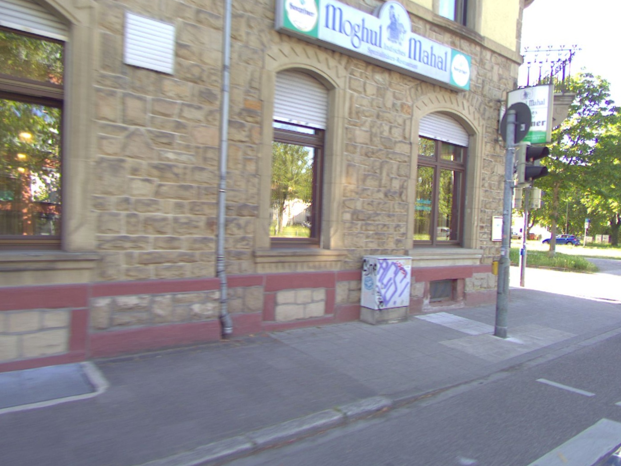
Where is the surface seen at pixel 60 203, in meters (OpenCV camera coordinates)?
(-2.62, -0.30, 4.43)

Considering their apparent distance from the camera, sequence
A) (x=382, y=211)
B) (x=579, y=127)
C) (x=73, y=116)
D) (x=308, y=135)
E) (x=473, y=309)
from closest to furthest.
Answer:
(x=73, y=116) → (x=308, y=135) → (x=382, y=211) → (x=473, y=309) → (x=579, y=127)

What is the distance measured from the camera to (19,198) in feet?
14.7

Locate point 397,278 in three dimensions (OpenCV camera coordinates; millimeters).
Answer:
(1345, 688, 7084)

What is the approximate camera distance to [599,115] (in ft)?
68.2

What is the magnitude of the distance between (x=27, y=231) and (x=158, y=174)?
4.78ft

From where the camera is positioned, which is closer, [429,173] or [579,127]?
[429,173]

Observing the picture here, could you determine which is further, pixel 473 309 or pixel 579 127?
pixel 579 127

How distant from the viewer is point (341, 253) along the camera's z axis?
6771mm

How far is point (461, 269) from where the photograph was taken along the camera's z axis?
876 centimetres

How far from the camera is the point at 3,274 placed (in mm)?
3926

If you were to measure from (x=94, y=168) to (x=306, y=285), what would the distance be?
10.7ft

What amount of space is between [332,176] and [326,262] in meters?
1.24

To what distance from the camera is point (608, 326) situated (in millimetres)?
7860

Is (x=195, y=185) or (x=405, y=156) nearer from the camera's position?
(x=195, y=185)

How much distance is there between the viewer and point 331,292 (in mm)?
6702

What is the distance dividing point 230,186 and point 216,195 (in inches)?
13.9

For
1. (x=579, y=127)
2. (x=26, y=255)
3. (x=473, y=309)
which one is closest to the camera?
(x=26, y=255)

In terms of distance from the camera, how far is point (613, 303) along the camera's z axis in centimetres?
1049

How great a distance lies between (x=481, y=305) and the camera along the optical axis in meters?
8.94

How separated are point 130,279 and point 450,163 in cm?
654

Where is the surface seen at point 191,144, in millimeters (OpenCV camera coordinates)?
(-1379, -990, 5045)

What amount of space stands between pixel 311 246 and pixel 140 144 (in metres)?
2.83
